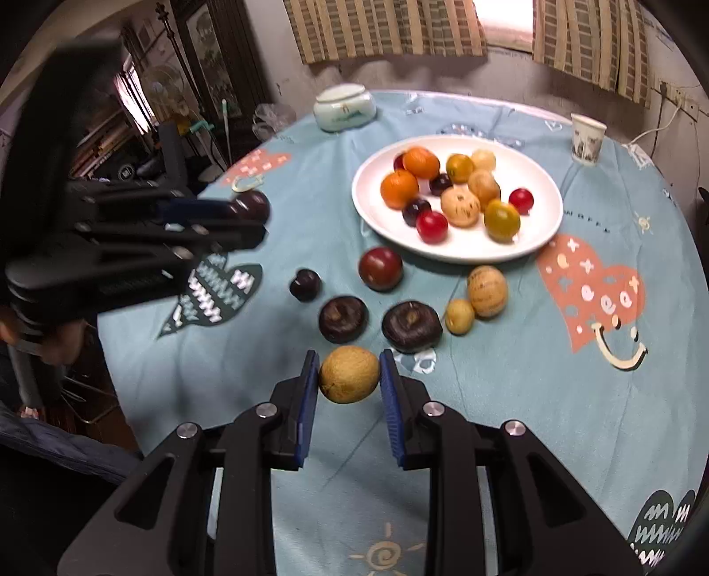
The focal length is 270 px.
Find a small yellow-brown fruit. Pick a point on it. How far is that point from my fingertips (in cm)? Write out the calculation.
Where the fingertips would meet: at (353, 364), depth: about 12.9 cm
Small yellow-brown fruit: at (350, 368), depth: about 10.6 cm
Ahead = object depth - fingertip depth = 10.6 - 12.9 = -2.3 cm
Right of the fingertips: about -0.1 cm
Down from the fingertips: about -0.5 cm
Straight-line distance = sqrt(ahead^2 + right^2 + down^2) = sqrt((-2.3)^2 + (-0.1)^2 + (-0.5)^2) = 2.4 cm
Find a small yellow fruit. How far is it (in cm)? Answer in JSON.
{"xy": [459, 310], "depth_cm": 20.4}
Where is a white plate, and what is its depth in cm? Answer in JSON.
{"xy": [466, 244], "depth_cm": 25.7}
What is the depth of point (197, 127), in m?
1.34
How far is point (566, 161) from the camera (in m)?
0.32
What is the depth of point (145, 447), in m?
0.19
